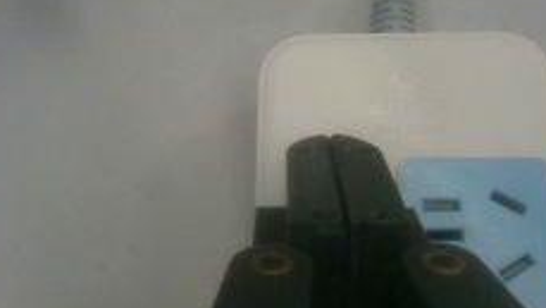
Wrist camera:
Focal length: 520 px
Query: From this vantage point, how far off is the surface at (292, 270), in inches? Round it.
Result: Depth: 3 inches.
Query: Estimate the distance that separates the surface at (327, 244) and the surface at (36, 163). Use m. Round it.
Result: Approximately 0.11 meters.
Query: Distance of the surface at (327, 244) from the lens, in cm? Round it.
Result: Its depth is about 8 centimeters.
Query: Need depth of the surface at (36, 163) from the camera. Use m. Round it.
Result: Estimated at 0.15 meters.
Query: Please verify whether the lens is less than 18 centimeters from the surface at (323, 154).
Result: yep
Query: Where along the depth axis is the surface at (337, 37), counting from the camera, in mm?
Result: Approximately 127 millimeters.
